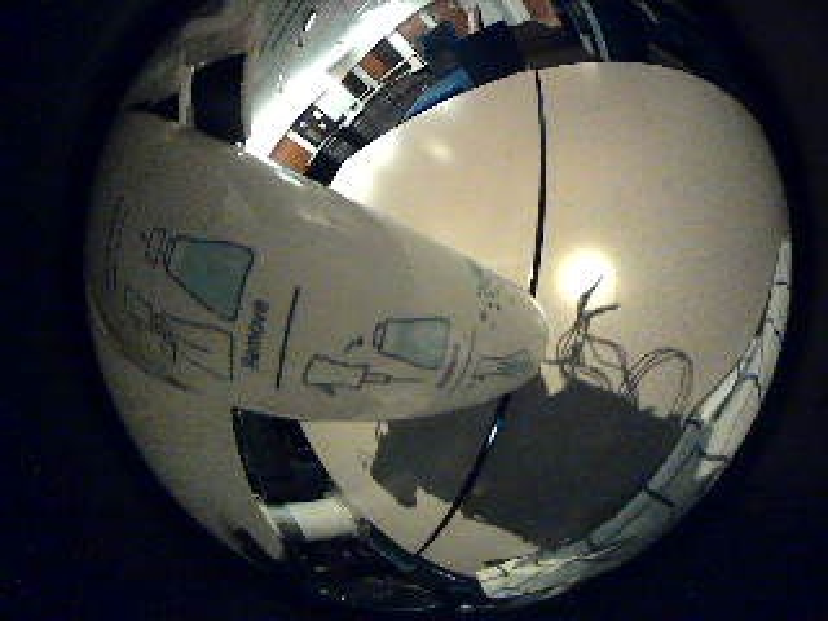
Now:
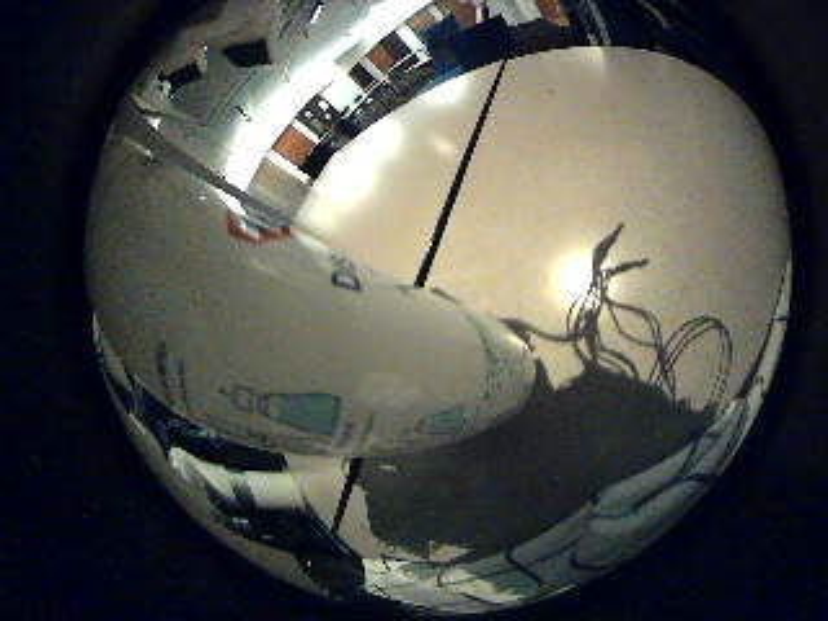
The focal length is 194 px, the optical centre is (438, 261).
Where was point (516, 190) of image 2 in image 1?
[601, 199]
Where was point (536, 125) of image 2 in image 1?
[597, 141]
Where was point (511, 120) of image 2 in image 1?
[570, 133]
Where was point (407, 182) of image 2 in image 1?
[475, 187]
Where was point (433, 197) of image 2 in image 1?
[519, 203]
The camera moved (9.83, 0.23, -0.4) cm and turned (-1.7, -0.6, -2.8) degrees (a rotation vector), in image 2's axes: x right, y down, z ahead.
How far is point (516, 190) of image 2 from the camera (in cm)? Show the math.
Match in image 1: (601, 199)
Lens distortion: too large to triangulate
Estimated depth ≈ 14.8 cm
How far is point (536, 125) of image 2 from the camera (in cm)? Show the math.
Match in image 1: (597, 141)
Lens distortion: too large to triangulate
Estimated depth ≈ 16.4 cm
